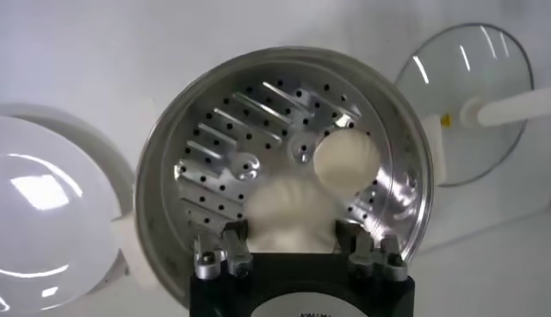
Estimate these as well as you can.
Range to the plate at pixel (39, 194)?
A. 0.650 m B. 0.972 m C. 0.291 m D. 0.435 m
D. 0.435 m
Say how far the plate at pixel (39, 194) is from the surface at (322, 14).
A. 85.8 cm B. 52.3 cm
B. 52.3 cm
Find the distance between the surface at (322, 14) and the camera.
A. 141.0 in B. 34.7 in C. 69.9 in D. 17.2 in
D. 17.2 in
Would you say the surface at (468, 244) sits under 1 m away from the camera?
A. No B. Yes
B. Yes
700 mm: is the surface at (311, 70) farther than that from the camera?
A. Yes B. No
B. No
